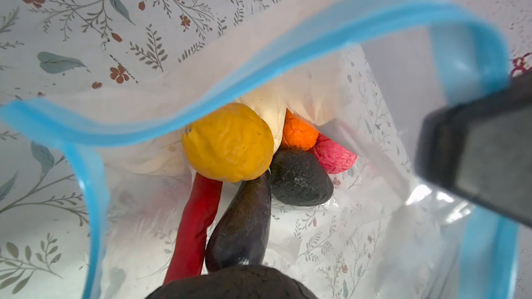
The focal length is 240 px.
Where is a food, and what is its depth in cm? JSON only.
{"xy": [228, 143], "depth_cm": 18.2}
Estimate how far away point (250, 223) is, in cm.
17.9
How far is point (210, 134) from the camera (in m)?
0.18
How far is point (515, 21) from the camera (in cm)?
38.8
